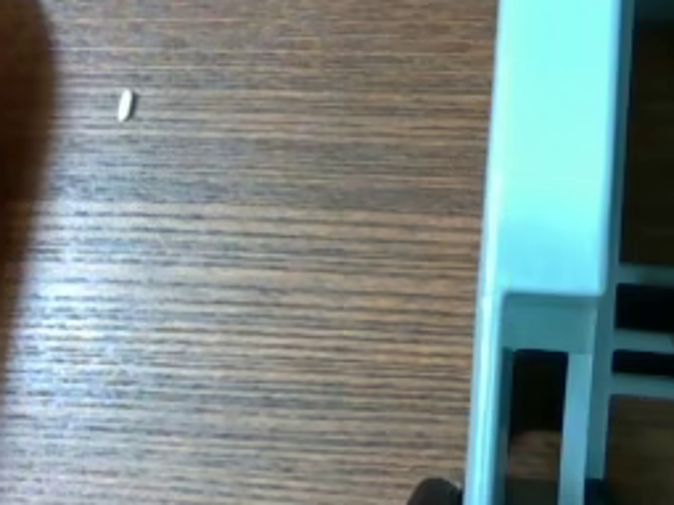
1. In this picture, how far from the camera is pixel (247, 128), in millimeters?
About 176mm.
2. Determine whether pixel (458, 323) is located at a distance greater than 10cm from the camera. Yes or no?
yes
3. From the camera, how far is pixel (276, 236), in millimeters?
Its depth is about 173mm.
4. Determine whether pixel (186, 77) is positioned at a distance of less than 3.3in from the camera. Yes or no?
no
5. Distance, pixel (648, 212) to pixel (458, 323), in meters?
Around 0.04m.
